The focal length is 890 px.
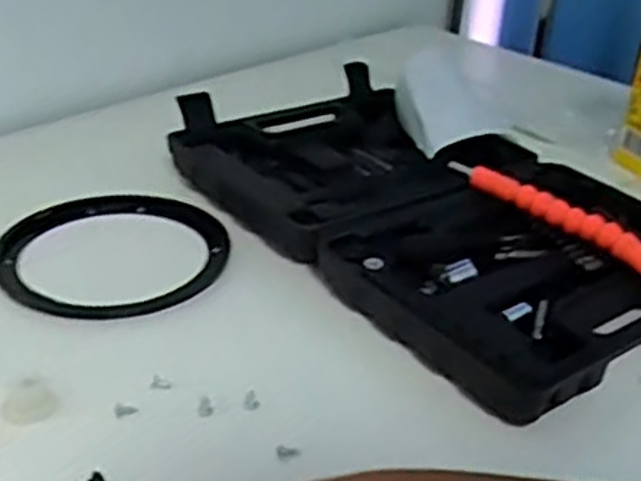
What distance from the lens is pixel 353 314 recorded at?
49.7 centimetres

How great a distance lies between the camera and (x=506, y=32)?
1143 millimetres

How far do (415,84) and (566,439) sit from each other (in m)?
0.34

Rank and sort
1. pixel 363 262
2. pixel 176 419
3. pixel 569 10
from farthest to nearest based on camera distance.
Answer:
pixel 569 10, pixel 363 262, pixel 176 419

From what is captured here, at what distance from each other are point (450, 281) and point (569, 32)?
69.6 centimetres

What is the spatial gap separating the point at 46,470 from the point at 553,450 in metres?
0.23

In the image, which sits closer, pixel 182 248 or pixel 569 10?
pixel 182 248

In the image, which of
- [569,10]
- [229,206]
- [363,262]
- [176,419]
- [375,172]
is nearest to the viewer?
[176,419]

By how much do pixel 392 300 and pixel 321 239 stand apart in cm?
6.6

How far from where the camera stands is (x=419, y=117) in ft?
2.21

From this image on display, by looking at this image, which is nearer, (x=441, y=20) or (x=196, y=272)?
(x=196, y=272)

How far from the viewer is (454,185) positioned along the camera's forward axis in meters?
0.57

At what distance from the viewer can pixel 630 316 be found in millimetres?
531

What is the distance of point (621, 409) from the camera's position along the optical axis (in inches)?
32.88

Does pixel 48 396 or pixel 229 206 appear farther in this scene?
pixel 229 206

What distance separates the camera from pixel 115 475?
38.2 centimetres

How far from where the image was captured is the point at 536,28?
1.05 meters

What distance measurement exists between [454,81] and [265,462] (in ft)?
1.40

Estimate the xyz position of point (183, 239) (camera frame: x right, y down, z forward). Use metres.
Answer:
(-0.084, 0.000, 0.558)

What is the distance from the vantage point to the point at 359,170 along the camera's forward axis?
0.63 meters

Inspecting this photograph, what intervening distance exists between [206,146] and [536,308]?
0.861 feet

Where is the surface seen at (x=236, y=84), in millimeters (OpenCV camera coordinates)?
(-83, -156, 898)

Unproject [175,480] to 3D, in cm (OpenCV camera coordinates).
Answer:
(-6.1, 10.1, 38.3)
